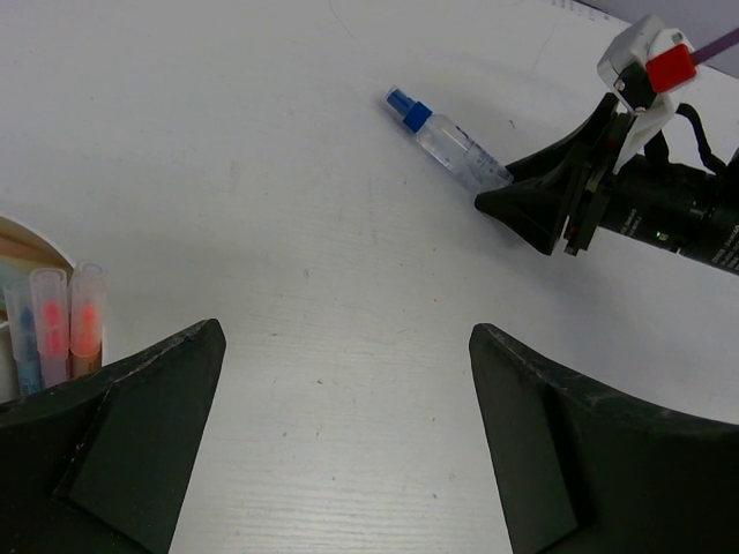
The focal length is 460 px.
Measured from the camera, the closer of point column 338, row 42 and point column 128, row 165 is point column 128, row 165.
From where the picture was taken, point column 260, row 381 is about 0.317m away.
The estimated depth of point column 43, row 253 from the camera is 0.212m.
The depth of point column 443, row 358 is 0.365m.
